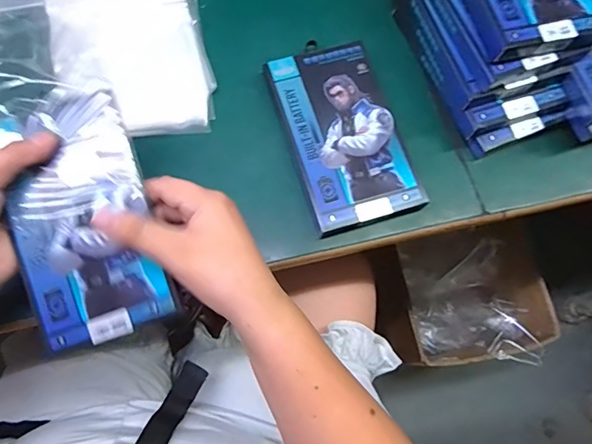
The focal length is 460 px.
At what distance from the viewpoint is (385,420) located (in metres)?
0.314

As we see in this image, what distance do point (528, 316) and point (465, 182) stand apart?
0.516 meters

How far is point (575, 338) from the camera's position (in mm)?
1103

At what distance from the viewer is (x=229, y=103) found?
16.36 inches

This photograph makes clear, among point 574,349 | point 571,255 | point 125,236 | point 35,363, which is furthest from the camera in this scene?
point 571,255

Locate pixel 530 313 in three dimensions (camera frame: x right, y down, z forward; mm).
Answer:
(398, 156, 827)

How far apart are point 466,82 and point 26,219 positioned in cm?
35.3

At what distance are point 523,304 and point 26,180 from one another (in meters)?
0.803

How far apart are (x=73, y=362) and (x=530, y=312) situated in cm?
72.7

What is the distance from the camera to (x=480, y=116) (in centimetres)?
40.4

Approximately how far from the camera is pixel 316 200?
1.263 ft

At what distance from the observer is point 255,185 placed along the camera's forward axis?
16.11 inches

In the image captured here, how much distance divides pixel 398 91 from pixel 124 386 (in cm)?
40.9

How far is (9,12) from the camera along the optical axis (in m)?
0.424

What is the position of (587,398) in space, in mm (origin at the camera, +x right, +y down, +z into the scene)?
(638, 389, 1077)

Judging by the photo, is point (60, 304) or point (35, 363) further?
point (35, 363)

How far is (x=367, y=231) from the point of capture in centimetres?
40.2

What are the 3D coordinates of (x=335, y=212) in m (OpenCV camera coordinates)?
(0.032, -0.008, 0.382)

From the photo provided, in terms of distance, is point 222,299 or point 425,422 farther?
point 425,422

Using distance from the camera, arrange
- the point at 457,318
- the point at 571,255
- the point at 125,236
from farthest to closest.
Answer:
the point at 571,255 → the point at 457,318 → the point at 125,236

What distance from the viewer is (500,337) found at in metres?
0.768

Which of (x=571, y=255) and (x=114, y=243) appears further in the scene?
(x=571, y=255)

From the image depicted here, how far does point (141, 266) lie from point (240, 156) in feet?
0.486
